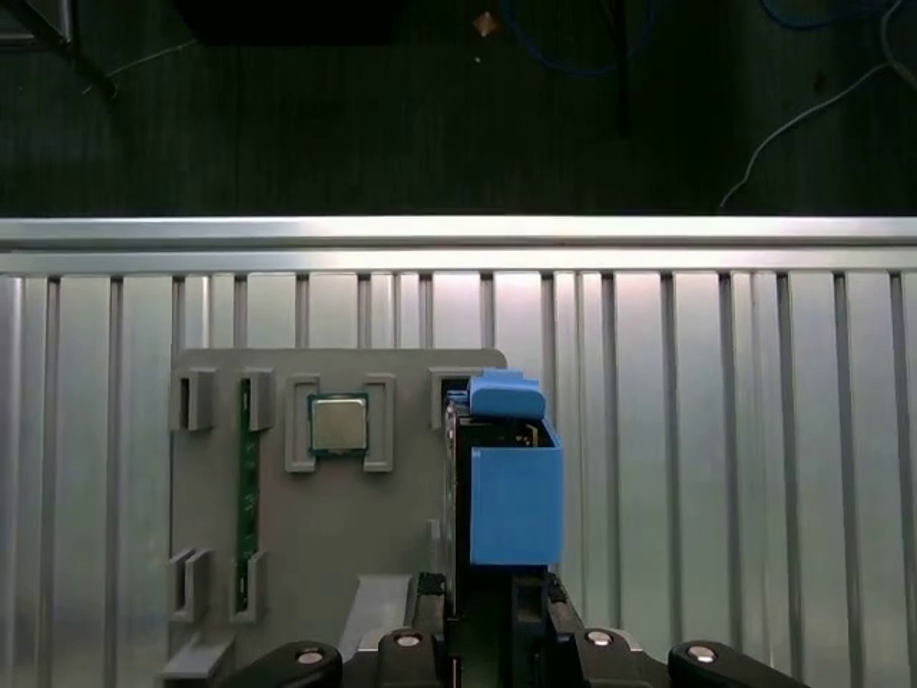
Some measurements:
Q1. If a gradient fades the image to black at its bottom edge, which of the grey fixture or the processor chip @ 340,424 would be dimmed more?
A1. The grey fixture

Q2. If the items were numbered upward starting from the bottom of the picture, which of the processor chip @ 340,424 or the grey fixture gets the smaller number?
A2. The grey fixture

